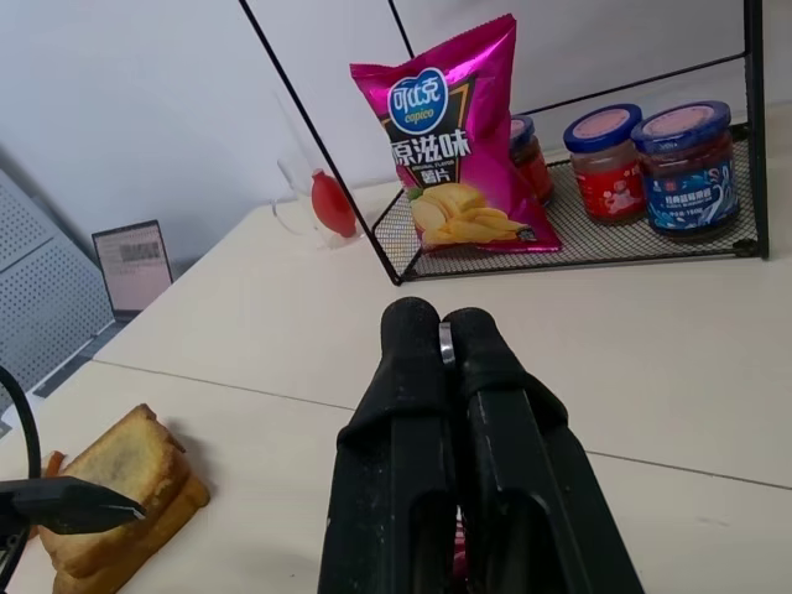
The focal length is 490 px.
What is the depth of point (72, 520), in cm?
19.9
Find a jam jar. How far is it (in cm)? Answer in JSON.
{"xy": [683, 142], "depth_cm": 30.2}
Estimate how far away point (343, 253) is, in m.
0.582
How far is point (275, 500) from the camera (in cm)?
32.5
